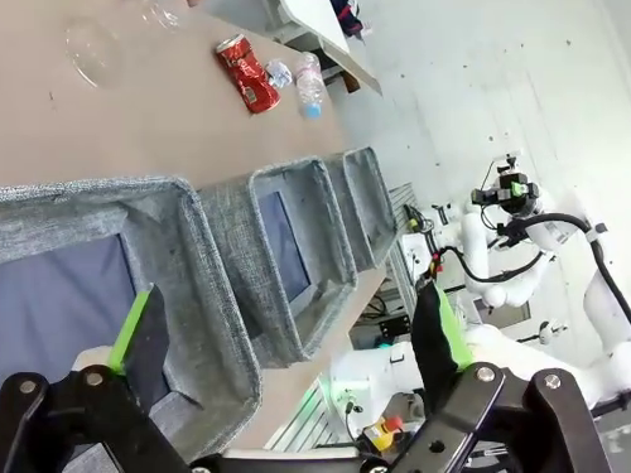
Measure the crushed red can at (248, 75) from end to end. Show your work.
Real size ≈ 12.7 cm
Opposite edges: (227, 39), (268, 109)
Apparent size = √((268 - 227)² + (109 - 39)²) = 81 px
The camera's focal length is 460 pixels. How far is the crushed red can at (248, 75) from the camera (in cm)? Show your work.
Depth = focal length · real size / apparent size = 460 · 12.7 / 81 = 72.1 cm
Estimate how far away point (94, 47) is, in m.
0.43
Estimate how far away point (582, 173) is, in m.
3.03
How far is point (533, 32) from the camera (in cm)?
312.5
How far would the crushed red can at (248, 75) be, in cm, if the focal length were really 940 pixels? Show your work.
Depth = focal length · real size / apparent size = 940 · 12.7 / 81 = 147.4 cm
